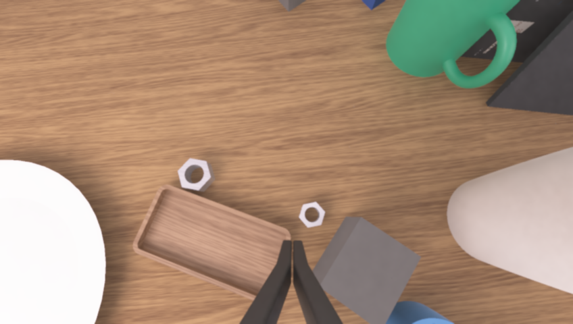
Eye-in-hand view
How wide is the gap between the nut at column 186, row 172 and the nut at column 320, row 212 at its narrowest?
8 cm.
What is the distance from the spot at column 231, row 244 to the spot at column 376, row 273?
12 cm.
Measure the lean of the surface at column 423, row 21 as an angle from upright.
0 degrees.
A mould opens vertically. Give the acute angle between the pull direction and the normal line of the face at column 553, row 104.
69 degrees.
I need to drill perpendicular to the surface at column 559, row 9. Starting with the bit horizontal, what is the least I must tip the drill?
0 degrees.
